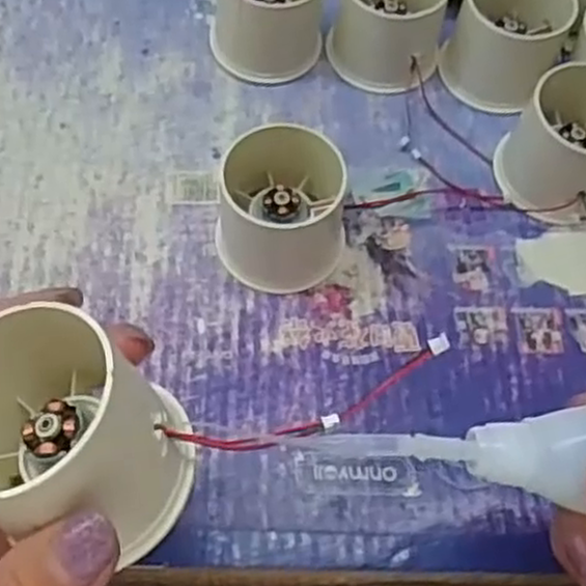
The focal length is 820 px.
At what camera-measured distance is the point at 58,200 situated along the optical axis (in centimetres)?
36.8

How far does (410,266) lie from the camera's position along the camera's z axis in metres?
0.365

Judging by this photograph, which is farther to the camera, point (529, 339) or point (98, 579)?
point (529, 339)

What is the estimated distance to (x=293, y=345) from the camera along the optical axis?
343 mm

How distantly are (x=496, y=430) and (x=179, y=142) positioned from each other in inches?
8.90

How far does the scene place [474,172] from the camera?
389mm

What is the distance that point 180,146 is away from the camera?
1.266 feet

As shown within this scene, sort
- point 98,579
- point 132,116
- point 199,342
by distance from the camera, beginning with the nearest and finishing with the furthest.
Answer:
1. point 98,579
2. point 199,342
3. point 132,116

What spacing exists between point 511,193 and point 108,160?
189 millimetres

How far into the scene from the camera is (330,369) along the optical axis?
13.37 inches

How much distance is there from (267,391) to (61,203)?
0.129 meters

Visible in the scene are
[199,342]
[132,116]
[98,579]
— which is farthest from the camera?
[132,116]

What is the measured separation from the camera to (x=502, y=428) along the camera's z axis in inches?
8.66

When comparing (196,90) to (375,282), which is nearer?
(375,282)

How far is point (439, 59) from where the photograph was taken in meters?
0.411

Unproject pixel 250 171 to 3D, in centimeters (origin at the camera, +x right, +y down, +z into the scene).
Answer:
(-1.9, -5.3, 35.6)

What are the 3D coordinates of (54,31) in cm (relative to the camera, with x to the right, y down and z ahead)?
(-12.3, -13.5, 41.1)

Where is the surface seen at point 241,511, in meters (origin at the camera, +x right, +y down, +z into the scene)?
(-0.020, 0.082, 0.313)

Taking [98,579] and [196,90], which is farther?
[196,90]

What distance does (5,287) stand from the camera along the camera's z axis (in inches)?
13.71

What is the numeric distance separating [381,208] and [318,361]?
0.265 feet

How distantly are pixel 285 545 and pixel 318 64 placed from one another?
23.6cm

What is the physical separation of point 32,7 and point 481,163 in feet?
0.800
